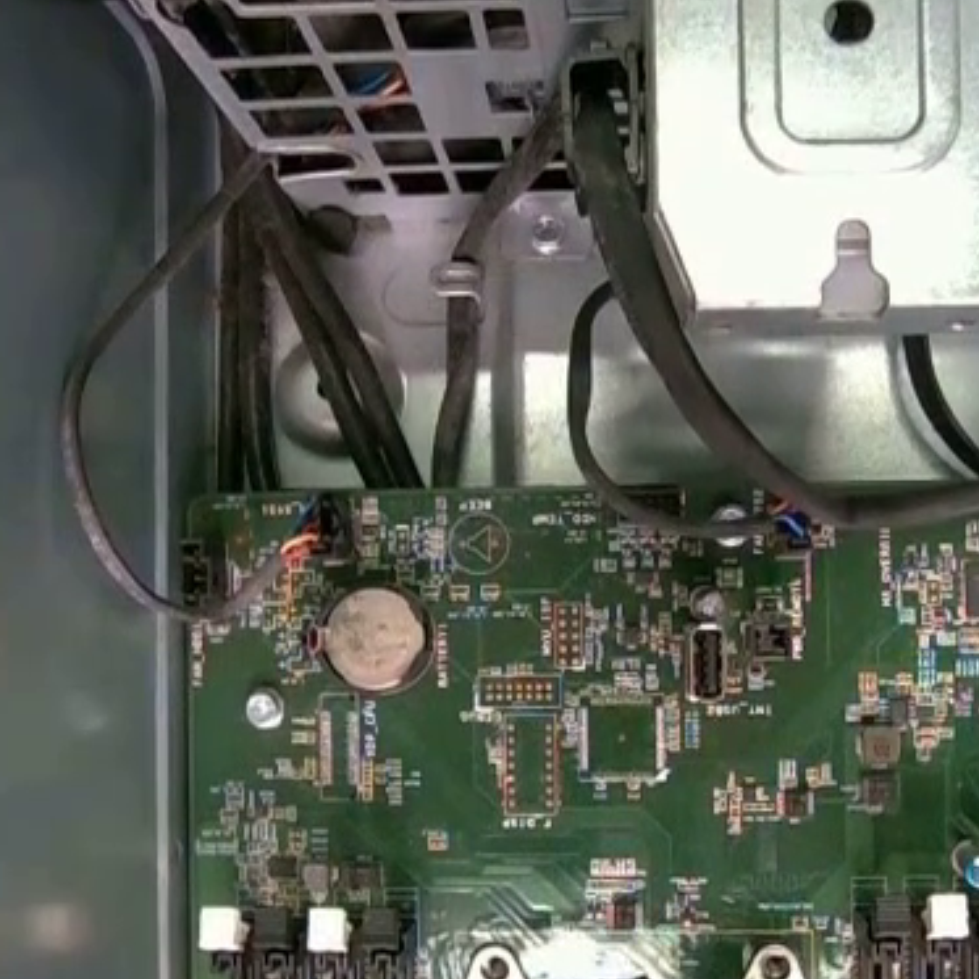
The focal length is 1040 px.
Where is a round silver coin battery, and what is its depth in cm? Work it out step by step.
Location: (379, 639)
Endpoints: (338, 598), (416, 676)
Apparent span = sqrt((416 - 338)**2 + (676 - 598)**2) = 110 px
Actual span ~ 2.2 cm
Depth = focal length * actual span / apparent span = 1040 * 2.2 / 110 = 20.8 cm
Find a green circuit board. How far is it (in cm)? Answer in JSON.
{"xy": [623, 662], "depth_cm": 20.9}
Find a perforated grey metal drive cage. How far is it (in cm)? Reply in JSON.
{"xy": [408, 90], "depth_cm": 17.6}
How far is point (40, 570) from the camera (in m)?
0.166
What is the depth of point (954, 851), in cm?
20.5
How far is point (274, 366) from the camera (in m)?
0.228
